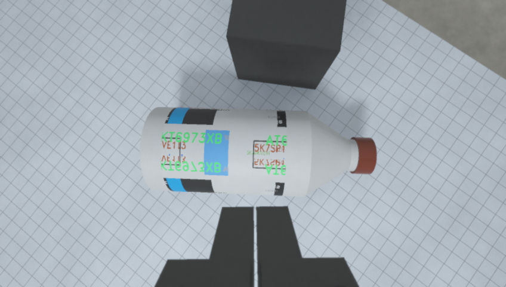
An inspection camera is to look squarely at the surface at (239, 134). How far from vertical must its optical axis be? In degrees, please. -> 15
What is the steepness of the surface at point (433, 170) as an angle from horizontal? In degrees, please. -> 0
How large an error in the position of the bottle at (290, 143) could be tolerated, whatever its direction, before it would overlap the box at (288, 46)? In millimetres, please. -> 33
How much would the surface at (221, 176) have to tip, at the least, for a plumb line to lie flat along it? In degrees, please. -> 54
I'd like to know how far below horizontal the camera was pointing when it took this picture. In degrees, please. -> 83
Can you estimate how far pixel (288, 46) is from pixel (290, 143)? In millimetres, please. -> 66
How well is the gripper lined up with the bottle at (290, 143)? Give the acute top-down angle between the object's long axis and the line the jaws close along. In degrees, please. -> 3
